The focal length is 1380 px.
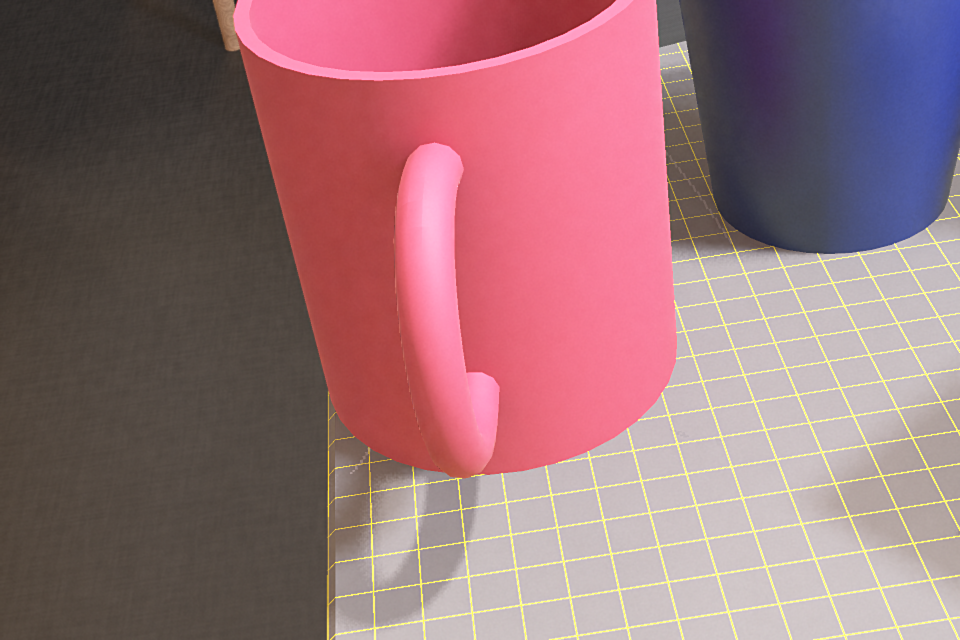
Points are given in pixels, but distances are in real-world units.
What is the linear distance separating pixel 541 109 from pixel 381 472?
92mm

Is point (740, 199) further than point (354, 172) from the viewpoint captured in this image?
Yes

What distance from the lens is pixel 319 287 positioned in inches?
10.99

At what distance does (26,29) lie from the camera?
7.120ft

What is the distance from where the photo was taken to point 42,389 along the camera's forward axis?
1.405m

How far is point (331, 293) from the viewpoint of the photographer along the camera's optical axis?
0.276m

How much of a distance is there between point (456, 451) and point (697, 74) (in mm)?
134

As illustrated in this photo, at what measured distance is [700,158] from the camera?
37.8 centimetres

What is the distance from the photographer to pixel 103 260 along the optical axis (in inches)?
62.55

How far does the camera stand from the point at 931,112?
31.1 centimetres

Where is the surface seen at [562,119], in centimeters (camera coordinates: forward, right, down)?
(24.5, 1.5, -3.5)

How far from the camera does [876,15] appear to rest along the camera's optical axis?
0.289 meters

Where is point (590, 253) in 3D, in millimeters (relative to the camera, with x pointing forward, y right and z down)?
(264, 21, -13)

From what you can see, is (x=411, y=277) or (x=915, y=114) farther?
(x=915, y=114)

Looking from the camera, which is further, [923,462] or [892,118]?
[892,118]

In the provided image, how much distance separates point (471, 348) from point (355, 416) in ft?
0.136

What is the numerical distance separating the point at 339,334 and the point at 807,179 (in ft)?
0.383
